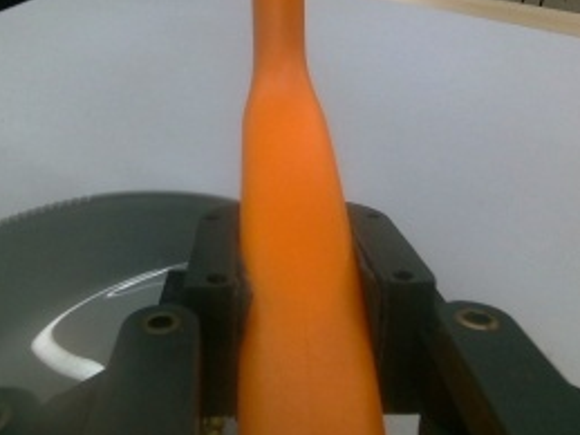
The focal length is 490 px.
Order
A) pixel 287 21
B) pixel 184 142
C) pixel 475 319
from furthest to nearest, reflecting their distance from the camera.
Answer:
pixel 184 142 > pixel 287 21 > pixel 475 319

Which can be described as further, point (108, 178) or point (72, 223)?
point (108, 178)

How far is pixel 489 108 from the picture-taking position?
28.1cm

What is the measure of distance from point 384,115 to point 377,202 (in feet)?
0.238

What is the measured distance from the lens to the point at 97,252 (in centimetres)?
18.1

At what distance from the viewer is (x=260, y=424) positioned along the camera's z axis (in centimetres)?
7.2

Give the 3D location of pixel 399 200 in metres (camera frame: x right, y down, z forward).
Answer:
(0.049, -0.008, 0.225)

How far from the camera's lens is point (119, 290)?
185mm

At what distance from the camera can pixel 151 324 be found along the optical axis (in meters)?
0.071

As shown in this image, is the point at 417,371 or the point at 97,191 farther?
the point at 97,191

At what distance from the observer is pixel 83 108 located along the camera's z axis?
0.283 meters

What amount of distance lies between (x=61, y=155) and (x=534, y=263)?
0.752 feet

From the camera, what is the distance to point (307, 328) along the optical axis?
82 mm

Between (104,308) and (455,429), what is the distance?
0.144 meters

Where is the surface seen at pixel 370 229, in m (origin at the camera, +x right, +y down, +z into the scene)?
(0.016, 0.002, 0.100)

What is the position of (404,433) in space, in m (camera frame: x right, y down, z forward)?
(0.032, 0.061, 0.140)

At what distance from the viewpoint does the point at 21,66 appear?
0.325 metres

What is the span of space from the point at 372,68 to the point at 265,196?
0.233m

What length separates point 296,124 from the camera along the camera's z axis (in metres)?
0.135

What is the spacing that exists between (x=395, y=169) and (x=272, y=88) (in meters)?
0.105

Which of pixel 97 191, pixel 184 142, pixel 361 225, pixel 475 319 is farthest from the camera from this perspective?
pixel 184 142

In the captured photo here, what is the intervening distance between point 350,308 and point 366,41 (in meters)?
0.295

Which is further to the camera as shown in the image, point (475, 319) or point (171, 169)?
point (171, 169)
